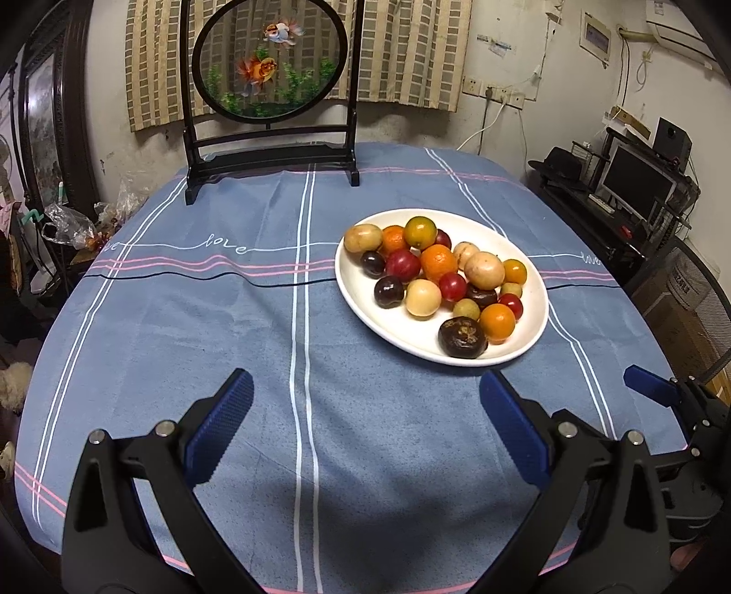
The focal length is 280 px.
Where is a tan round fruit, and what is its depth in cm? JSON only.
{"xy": [483, 269], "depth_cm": 27.8}
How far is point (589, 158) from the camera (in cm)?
98.7
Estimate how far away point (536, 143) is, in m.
1.117
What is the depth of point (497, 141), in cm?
111.9
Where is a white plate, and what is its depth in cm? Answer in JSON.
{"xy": [412, 335], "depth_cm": 26.8}
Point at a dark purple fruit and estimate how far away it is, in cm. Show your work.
Position in the image: (389, 291)
Opposite edges: (374, 296), (403, 286)
Apparent size = √((403 − 374)² + (296 − 286)²) = 31 px
Actual size ≈ 3.1 cm
Depth = focal length × actual size ÷ apparent size = 280 × 3.1 ÷ 31 = 28.0 cm
